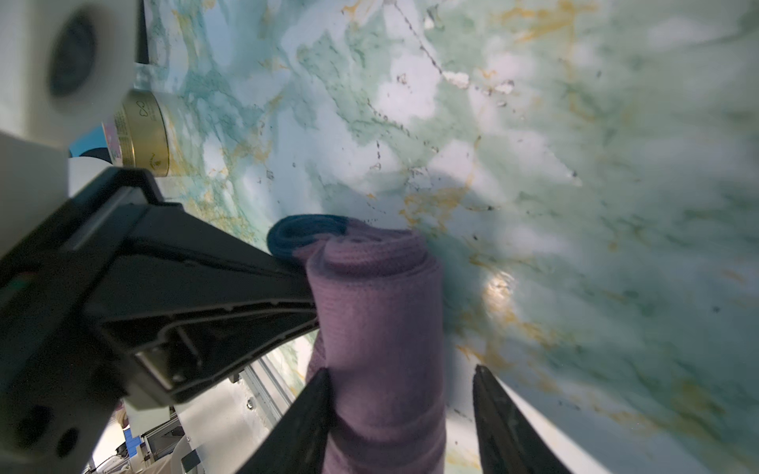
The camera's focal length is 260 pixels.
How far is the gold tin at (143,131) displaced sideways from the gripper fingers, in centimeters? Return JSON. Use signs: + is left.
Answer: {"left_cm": 28.1}
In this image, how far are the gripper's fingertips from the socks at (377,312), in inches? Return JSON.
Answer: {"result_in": 1.3}
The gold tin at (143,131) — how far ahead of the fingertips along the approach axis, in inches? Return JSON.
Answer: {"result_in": 9.8}
